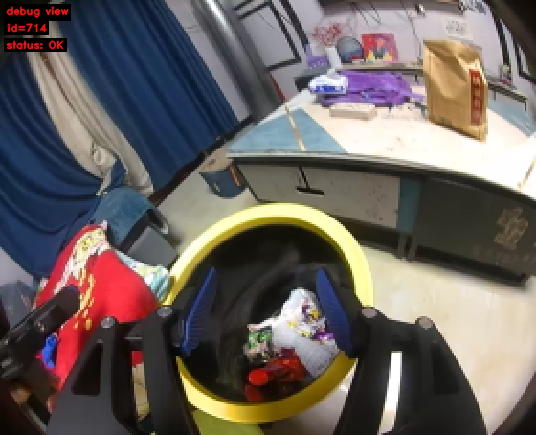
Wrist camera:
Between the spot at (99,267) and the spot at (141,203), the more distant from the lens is the spot at (141,203).
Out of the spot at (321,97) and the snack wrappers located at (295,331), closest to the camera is the snack wrappers located at (295,331).
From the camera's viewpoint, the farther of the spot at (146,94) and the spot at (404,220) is the spot at (146,94).
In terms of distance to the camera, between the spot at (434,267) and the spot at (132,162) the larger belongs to the spot at (132,162).
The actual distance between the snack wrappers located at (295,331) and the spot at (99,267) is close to 34.8 centimeters.
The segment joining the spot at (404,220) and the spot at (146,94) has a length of 204.1 centimeters.
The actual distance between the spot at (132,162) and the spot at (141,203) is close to 87.0 centimeters.
